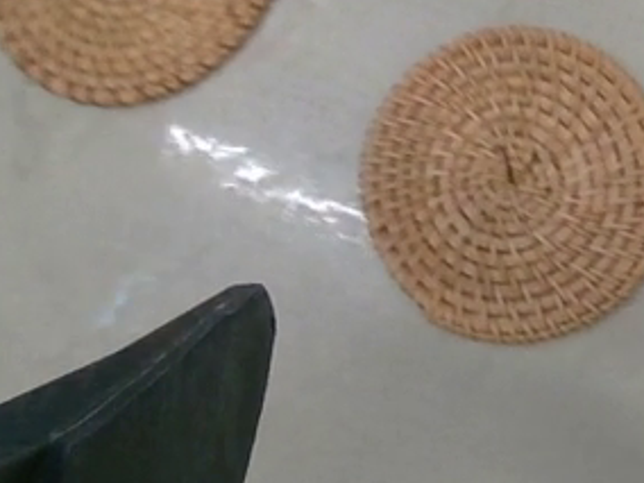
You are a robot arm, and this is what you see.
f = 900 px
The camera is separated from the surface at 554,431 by 26.8 cm.
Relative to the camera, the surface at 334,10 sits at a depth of 30.1 cm.
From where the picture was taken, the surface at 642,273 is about 26.1 cm away.
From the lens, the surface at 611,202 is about 26.5 cm away.
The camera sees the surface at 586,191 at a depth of 26.7 cm.
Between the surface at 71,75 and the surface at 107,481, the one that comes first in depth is the surface at 107,481.
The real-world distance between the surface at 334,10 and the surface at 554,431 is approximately 15.5 cm.
